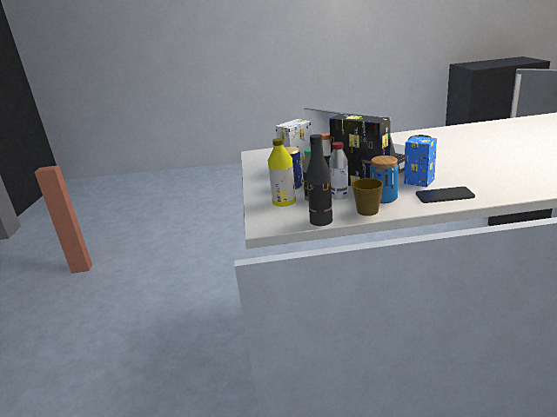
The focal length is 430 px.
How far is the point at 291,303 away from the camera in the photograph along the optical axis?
2.693 ft

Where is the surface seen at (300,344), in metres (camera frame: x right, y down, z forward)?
(0.044, 0.272, 0.865)

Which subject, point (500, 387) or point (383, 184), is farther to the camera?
point (383, 184)

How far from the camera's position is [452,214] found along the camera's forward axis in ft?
3.667

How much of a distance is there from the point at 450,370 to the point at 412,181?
55.6 cm

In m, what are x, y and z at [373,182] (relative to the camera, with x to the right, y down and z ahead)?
(0.255, -0.069, 1.160)

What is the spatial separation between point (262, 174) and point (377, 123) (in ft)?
1.528

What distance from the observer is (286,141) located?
1.414 metres

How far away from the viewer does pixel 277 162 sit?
1.190m

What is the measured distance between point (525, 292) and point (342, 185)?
534 millimetres

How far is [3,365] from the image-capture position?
1.972m

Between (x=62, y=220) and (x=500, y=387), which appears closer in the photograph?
(x=500, y=387)

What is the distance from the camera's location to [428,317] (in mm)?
866

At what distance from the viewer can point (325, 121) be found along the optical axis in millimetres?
1444

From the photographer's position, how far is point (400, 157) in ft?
4.835

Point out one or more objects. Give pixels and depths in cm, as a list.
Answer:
- bottle [281, 175]: 120.3 cm
- phone [445, 195]: 119.0 cm
- box [419, 161]: 124.6 cm

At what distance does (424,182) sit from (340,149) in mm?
275

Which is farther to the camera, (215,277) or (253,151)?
(215,277)
